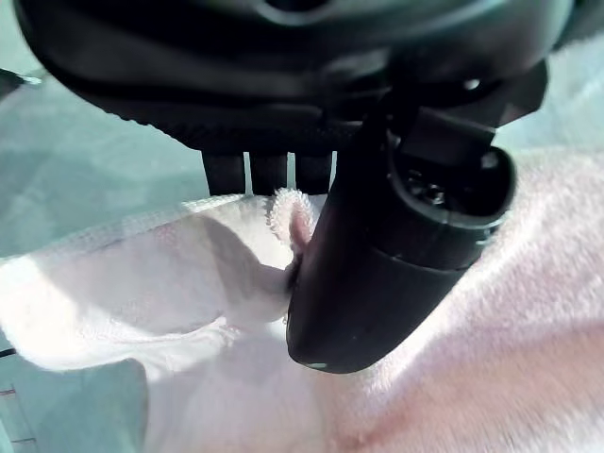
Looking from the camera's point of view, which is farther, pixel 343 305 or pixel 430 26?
pixel 343 305

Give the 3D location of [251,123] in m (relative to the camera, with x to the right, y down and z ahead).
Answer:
(-0.014, -0.025, 0.062)

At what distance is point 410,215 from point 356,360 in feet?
0.17

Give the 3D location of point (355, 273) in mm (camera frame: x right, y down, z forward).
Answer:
(8, 7, 60)

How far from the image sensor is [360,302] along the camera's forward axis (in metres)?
0.06

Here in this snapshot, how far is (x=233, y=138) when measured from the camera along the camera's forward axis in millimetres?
73

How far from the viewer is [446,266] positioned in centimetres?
5.5

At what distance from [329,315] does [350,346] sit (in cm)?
1.3

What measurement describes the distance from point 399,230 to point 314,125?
3.2 cm

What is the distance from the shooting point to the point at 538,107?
63 mm

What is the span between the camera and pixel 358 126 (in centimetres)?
6.3

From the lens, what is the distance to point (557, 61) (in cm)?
17.7

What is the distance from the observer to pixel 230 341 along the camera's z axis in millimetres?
169

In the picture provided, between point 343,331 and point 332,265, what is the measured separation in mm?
19

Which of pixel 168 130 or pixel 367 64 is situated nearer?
pixel 367 64

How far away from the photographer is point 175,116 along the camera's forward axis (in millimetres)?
60

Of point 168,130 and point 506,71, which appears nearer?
point 506,71

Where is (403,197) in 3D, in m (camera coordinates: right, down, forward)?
(0.015, -0.007, 0.049)

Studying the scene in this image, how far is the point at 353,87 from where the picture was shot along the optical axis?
0.166 ft

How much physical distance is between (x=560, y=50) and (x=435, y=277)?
0.693 feet

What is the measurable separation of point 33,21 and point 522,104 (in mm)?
82
